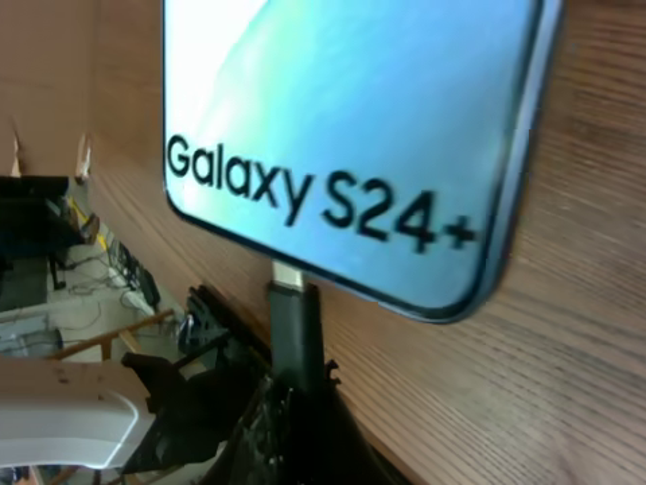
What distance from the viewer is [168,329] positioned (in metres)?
2.212

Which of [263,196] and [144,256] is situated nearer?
[263,196]

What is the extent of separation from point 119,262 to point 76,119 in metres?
2.089

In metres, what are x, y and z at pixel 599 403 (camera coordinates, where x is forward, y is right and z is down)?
(0.260, 0.163, 0.095)

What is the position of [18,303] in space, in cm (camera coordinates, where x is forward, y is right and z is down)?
(302.4, -217.4, 43.7)

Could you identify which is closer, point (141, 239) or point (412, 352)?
point (412, 352)

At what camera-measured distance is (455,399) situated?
32.4 cm

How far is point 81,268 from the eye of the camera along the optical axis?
2.954 m

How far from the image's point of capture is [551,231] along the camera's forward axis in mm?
268

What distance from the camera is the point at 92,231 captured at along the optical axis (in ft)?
9.577

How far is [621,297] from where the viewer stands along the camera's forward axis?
0.812ft

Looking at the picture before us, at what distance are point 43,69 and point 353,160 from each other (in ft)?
2.618

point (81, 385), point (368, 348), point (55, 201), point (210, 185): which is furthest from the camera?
point (55, 201)

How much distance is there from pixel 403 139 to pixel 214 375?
0.377m

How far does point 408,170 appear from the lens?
0.199ft

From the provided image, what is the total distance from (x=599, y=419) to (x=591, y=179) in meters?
0.141

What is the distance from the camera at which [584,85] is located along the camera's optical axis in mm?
248

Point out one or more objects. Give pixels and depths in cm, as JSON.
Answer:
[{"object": "charger", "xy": [291, 317], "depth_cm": 8.6}, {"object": "phone", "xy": [341, 121], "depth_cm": 6.6}]
